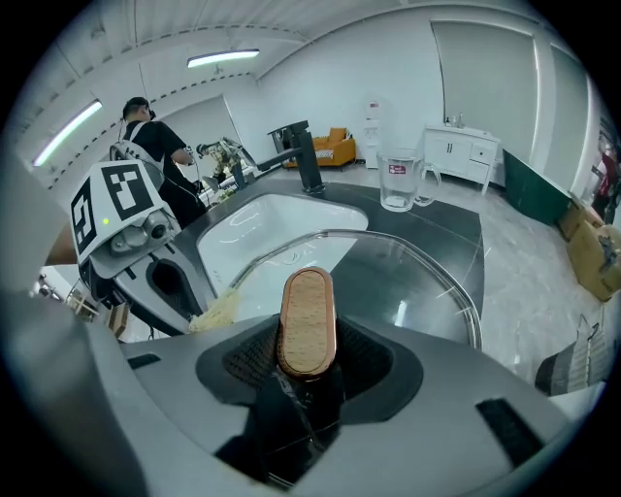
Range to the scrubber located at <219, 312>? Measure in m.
0.129 m
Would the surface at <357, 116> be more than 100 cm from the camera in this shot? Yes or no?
yes
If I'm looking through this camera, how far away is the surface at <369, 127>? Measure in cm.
199.3 cm
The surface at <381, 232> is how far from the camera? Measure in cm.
22.3 cm
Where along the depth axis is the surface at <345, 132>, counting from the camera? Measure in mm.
2579 mm
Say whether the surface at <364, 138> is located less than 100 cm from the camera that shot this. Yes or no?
no
